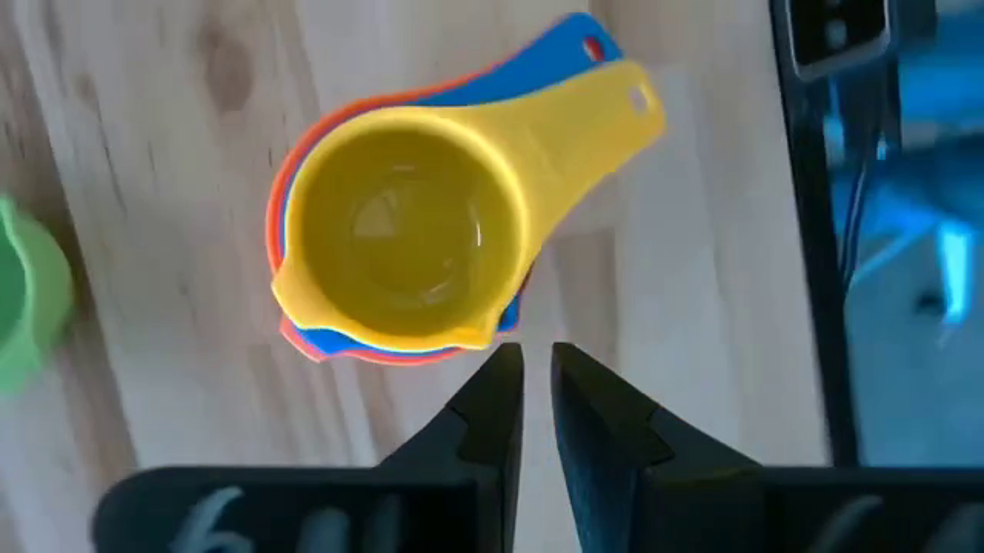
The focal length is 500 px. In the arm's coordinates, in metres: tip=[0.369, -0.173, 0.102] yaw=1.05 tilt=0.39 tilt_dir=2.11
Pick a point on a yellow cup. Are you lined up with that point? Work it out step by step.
Yellow cup: pixel (435, 192)
Where the gripper would land: (468, 322)
Error right in the image ≈ -0.018 m
Error up in the image ≈ 0.048 m
Image right, in the arm's axes = (cos(yaw), sin(yaw)) = (cos(1.05), sin(1.05)) = (0.498, 0.867)
Image up, in the arm's axes = (-sin(yaw), cos(yaw)) = (-0.867, 0.498)
Move = error right * image right + error up * image up = -0.018 * (0.498, 0.867) + 0.048 * (-0.867, 0.498) = (-0.051, 0.008) m
Target = tip + move = (0.369, -0.173) + (-0.051, 0.008) = (0.318, -0.165) m
Length of the move = sqrt((-0.051)^2 + 0.008^2) = 0.052 m
Lined up (within 0.02 m)? 0.052 >= 0.02, so no
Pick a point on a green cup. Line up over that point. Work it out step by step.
Green cup: pixel (36, 275)
Where the gripper would land: (468, 322)
Error right in the image ≈ -0.143 m
Error up in the image ≈ 0.020 m
Image right, in the arm's axes = (cos(yaw), sin(yaw)) = (cos(1.05), sin(1.05)) = (0.498, 0.867)
Image up, in the arm's axes = (-sin(yaw), cos(yaw)) = (-0.867, 0.498)
Move = error right * image right + error up * image up = -0.143 * (0.498, 0.867) + 0.020 * (-0.867, 0.498) = (-0.089, -0.114) m
Target = tip + move = (0.369, -0.173) + (-0.089, -0.114) = (0.280, -0.287) m
Length of the move = sqrt((-0.089)^2 + (-0.114)^2) = 0.145 m
Already lined up (within 0.02 m)? 0.145 >= 0.02, so no
